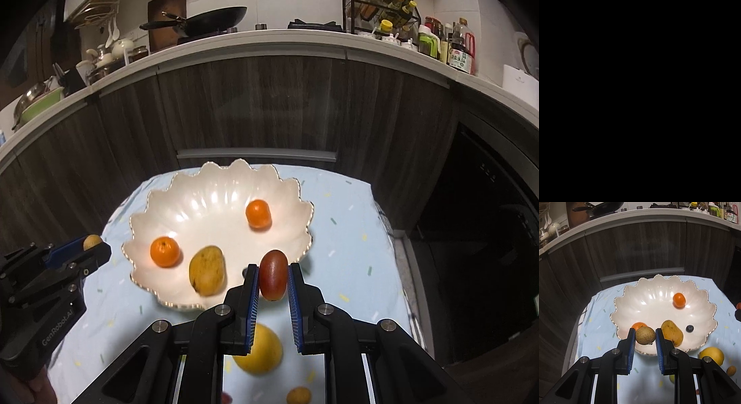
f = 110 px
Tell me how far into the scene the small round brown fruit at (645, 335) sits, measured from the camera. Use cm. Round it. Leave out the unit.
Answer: 11
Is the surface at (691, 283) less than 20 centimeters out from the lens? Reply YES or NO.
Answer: NO
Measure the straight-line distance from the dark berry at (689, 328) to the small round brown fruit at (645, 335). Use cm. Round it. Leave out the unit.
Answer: 20
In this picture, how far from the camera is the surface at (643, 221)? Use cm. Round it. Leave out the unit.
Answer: 45
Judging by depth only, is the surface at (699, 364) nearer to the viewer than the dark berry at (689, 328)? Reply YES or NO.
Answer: YES
